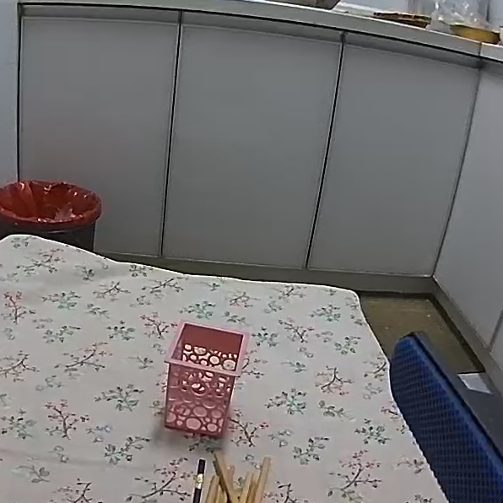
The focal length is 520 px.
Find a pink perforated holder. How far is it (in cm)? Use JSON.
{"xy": [204, 382], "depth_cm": 49.5}
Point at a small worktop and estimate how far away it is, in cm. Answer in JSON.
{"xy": [56, 399], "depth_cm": 54.7}
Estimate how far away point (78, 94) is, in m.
1.24
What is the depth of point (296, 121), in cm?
124.9
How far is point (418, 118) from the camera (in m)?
1.23
